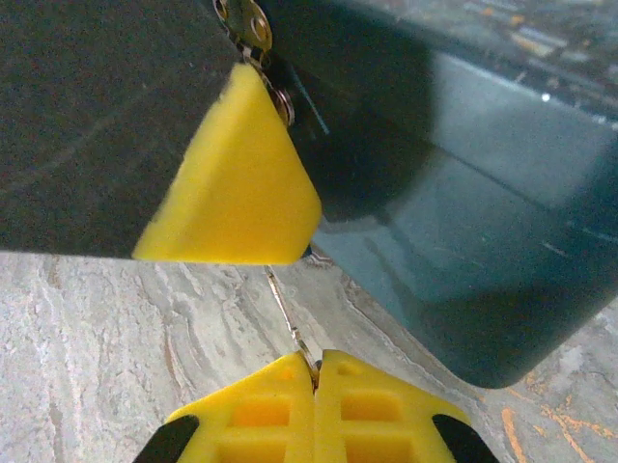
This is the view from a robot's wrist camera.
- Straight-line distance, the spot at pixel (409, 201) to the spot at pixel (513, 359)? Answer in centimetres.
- 4.2 cm
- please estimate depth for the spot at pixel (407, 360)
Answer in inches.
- 5.3 in
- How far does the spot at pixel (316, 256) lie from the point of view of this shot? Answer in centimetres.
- 16.5 cm
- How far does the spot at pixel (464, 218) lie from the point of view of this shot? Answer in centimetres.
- 6.7 cm
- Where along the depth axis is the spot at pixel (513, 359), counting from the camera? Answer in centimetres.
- 8.1 cm
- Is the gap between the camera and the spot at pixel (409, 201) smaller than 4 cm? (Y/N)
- N
